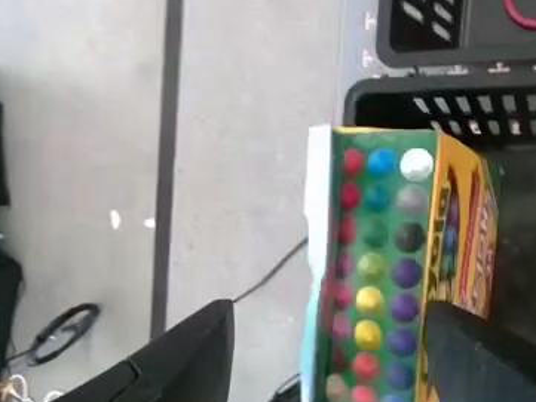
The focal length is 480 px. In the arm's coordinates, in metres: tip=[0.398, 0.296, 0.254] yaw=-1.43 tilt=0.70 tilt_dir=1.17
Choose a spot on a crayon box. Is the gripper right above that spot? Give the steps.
Crayon box: pixel (395, 279)
Going straight down, the gripper lands at: (341, 323)
Error right in the picture ≈ 0.012 m
Error up in the picture ≈ 0.010 m
Picture right, in the arm's axes = (cos(yaw), sin(yaw)) = (cos(-1.43), sin(-1.43)) = (0.140, -0.990)
Picture up, in the arm's axes = (-sin(yaw), cos(yaw)) = (0.990, 0.140)
Move = error right * picture right + error up * picture up = 0.012 * (0.140, -0.990) + 0.010 * (0.990, 0.140) = (0.012, -0.010) m
New position = tip + move = (0.398, 0.296) + (0.012, -0.010) = (0.410, 0.286) m
Distance to move = sqrt(0.012^2 + (-0.010)^2) = 0.016 m
Lined up (within 0.02 m)? 0.016 < 0.02, so yes
